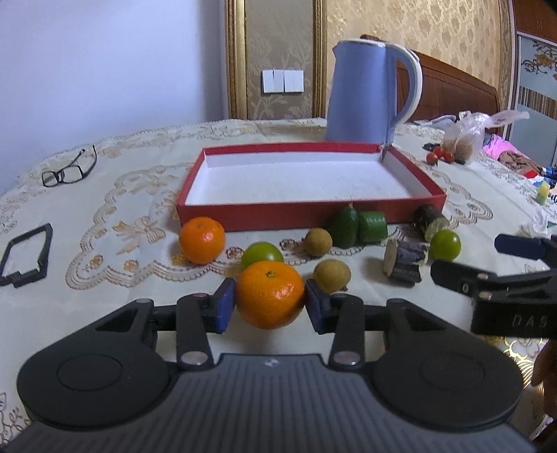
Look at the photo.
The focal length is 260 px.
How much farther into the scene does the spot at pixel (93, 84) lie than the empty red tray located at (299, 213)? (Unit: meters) From the viewpoint, the spot at pixel (93, 84) is farther than the empty red tray located at (299, 213) by approximately 0.449 metres.
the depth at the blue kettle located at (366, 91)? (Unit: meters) The blue kettle located at (366, 91) lies at roughly 0.427 metres from the camera.
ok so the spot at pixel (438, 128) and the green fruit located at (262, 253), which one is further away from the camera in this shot Of the spot at pixel (438, 128) and the green fruit located at (262, 253), the one farther from the camera is the spot at pixel (438, 128).
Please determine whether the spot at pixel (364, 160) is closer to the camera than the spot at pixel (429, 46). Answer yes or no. Yes.
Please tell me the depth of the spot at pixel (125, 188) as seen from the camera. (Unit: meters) Seen from the camera, the spot at pixel (125, 188) lies at a depth of 0.359 metres.
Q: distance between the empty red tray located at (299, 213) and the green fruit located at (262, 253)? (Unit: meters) The Euclidean distance from the empty red tray located at (299, 213) to the green fruit located at (262, 253) measures 0.074 metres.
